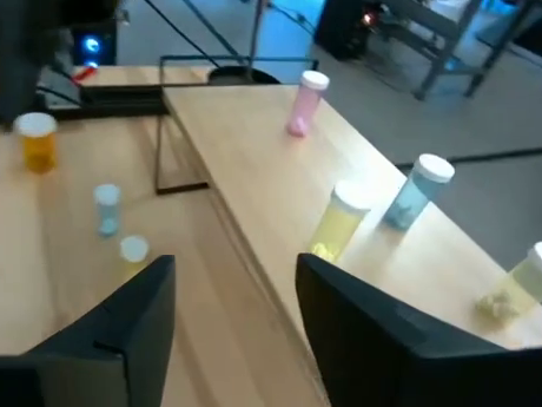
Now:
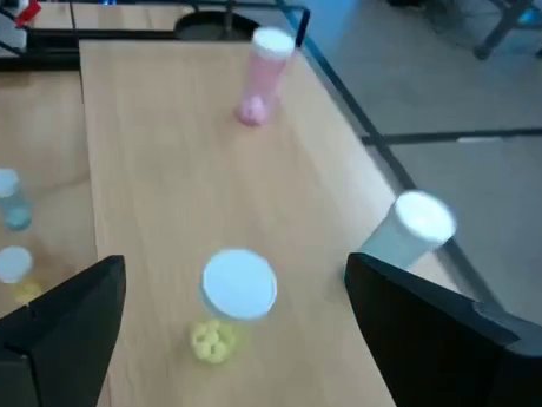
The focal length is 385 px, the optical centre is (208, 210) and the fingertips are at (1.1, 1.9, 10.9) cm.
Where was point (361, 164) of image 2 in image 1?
[376, 158]
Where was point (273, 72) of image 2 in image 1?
[315, 99]
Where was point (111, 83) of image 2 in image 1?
[195, 114]
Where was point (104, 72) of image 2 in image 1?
[188, 108]
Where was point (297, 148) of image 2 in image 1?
[332, 149]
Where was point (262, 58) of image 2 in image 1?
[308, 89]
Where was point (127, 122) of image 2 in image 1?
[220, 138]
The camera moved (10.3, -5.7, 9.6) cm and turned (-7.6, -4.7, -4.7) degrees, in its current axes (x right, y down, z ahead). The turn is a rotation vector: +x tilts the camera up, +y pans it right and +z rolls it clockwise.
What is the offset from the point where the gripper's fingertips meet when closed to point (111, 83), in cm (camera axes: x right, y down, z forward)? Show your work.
Same point in image 1: (195, 114)
Lens distortion: small
Corrected for the turn = (195, 114) rotated by (7.6, 4.7, 4.7) degrees = (237, 58)
Disparity in x = 237 - 111 = 126 px
Pixels from centre = 237 - 208 = 29 px
Depth = (focal length · move right - pixels from centre · move ahead) / disparity = (385 · 10.3 - 29 · 9.6) / 126 = (3965.5 - 278.4) / 126 = 3687.1 / 126 = 29.3 cm
Right of the camera = (x - centre x) · depth / focal length = (111 - 208) · 29.3 / 385 = -7.4 cm
Down from the camera = (y - centre y) · depth / focal length = (83 - 210) · 29.3 / 385 = -9.7 cm
From the fingertips = (right, down, depth) - fingertips = (-7.4, -9.7, 29.3) - (1.1, 1.9, 10.9) = (-8.5, -11.6, 18.4) cm
Between the fingers? no
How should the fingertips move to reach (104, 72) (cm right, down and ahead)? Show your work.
Same point in image 1: (188, 108)
Lens distortion: small
Corrected for the turn = (188, 108) rotated by (7.6, 4.7, 4.7) degrees = (230, 51)
Disparity in x = 230 - 104 = 126 px
Pixels from centre = 230 - 208 = 22 px
Depth = (focal length · move right - pixels from centre · move ahead) / disparity = (385 · 10.3 - 22 · 9.6) / 126 = (3965.5 - 211.2) / 126 = 3754.3 / 126 = 29.8 cm
Right of the camera = (x - centre x) · depth / focal length = (104 - 208) · 29.8 / 385 = -8.0 cm
Down from the camera = (y - centre y) · depth / focal length = (72 - 210) · 29.8 / 385 = -10.7 cm
From the fingertips = (right, down, depth) - fingertips = (-8.0, -10.7, 29.8) - (1.1, 1.9, 10.9) = (-9.1, -12.6, 18.9) cm
Between the fingers? no
